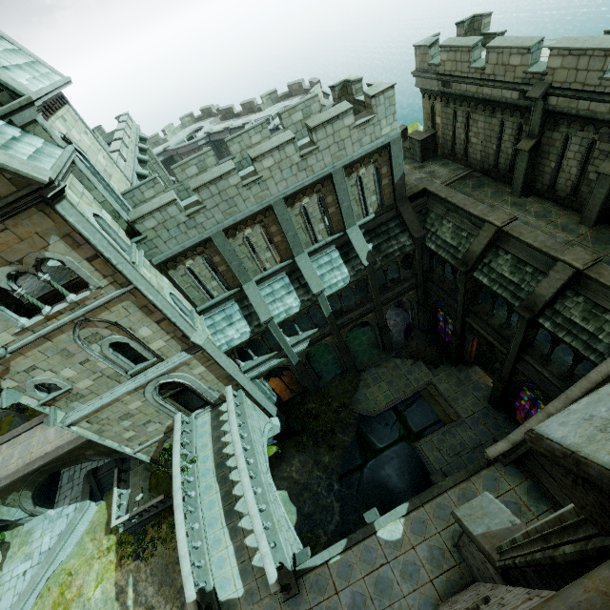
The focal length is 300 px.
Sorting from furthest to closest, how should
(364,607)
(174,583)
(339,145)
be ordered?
(174,583)
(339,145)
(364,607)

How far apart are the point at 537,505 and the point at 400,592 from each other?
572 cm

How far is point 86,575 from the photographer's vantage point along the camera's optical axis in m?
19.7

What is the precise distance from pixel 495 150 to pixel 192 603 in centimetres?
2383

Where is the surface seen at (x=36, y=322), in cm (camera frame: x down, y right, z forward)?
(65, -990, 1126)

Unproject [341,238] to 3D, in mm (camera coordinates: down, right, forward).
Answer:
(-3733, 2068, 17188)

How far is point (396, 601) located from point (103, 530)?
20881 millimetres

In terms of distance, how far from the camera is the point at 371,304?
19703 millimetres

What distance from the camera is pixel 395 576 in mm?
10906

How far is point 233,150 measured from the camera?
50.4 ft

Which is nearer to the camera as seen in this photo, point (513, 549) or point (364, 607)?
point (513, 549)

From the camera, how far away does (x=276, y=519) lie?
12.7 m

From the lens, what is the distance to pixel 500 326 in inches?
609

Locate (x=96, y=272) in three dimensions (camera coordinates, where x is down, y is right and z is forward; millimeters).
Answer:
(-1180, -7474, 10945)

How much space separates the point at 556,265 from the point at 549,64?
7.58 m

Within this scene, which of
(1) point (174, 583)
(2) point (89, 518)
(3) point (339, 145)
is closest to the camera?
(3) point (339, 145)

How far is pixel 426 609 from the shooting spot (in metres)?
10.1

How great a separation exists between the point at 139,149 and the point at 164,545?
28011 millimetres

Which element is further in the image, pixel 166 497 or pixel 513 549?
pixel 166 497

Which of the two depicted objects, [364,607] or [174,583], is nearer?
[364,607]

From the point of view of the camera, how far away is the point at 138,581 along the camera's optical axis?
18672 mm

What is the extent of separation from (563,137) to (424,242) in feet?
23.2

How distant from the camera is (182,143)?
4384 centimetres
